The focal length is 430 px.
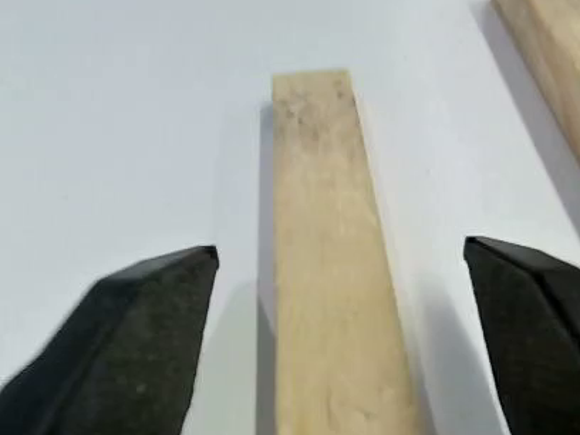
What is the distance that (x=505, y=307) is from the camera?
0.076 metres

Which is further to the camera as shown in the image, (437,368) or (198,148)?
(198,148)

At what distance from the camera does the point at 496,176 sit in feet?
0.475

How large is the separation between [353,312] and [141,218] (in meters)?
0.085

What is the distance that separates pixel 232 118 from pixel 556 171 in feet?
0.391

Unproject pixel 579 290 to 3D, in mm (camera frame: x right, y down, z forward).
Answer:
(44, 11, 63)

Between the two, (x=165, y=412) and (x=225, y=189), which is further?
(x=225, y=189)

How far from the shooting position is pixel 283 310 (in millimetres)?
93

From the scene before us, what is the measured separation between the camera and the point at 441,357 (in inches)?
4.27

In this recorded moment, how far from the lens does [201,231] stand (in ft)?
0.459

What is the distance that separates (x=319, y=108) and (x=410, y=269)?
5.9 cm

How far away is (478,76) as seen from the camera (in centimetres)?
18.0

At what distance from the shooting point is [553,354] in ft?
0.198

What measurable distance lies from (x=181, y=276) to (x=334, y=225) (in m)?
0.042

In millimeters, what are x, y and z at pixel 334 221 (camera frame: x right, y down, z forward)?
(12, 1, 109)

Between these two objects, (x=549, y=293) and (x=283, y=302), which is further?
(x=283, y=302)

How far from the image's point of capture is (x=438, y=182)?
5.70 inches

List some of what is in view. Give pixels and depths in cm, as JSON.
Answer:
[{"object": "short crossbar", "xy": [334, 344], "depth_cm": 8.6}]
